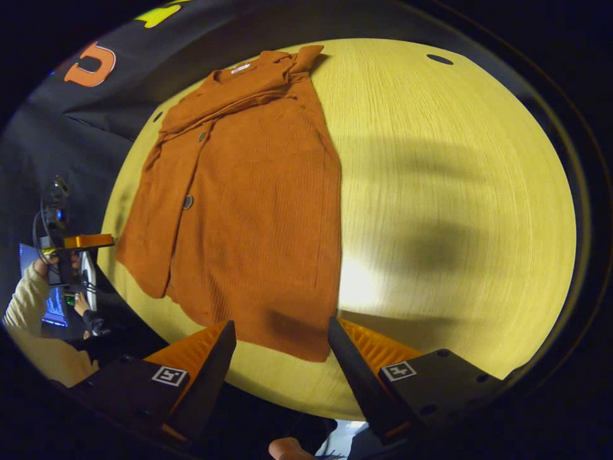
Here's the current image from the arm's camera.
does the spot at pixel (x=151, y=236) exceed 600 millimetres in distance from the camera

no

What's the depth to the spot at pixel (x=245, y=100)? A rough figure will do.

235 millimetres

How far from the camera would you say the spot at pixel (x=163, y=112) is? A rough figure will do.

478 millimetres

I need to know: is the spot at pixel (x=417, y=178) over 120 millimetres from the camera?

yes

